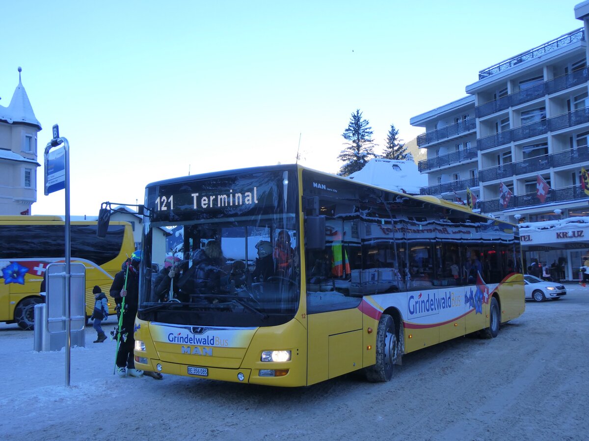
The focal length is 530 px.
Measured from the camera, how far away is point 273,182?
22.0 ft

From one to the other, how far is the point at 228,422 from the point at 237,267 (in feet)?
5.96

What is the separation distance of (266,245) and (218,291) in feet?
2.88

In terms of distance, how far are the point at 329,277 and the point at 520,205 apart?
1643 inches

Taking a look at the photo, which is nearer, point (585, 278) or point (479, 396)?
point (479, 396)

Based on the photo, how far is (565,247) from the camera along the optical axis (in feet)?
131

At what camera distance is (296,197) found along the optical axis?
6527 mm

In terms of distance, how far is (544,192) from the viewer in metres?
37.4

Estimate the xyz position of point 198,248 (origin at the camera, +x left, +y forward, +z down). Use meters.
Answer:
(1.27, 7.00, 0.37)

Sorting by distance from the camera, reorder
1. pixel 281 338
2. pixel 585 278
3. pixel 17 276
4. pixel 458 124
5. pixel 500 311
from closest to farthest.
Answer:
pixel 281 338 < pixel 500 311 < pixel 17 276 < pixel 585 278 < pixel 458 124

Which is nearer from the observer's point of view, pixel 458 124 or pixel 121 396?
pixel 121 396

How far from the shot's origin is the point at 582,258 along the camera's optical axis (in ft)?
131

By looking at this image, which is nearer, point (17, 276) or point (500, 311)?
point (500, 311)

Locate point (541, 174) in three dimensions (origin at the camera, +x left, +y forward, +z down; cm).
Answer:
(-2013, 4322, -378)

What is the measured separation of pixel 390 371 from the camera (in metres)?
8.43

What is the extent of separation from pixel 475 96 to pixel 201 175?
4772cm

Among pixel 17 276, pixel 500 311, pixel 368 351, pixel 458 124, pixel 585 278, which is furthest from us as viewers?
pixel 458 124

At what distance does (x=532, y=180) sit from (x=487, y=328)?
1418 inches

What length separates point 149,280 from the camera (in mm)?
7344

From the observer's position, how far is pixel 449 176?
2190 inches

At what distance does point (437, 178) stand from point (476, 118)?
973 cm

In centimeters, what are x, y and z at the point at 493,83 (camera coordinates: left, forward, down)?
(-1771, 4731, -1223)

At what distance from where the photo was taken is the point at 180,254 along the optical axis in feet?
23.5
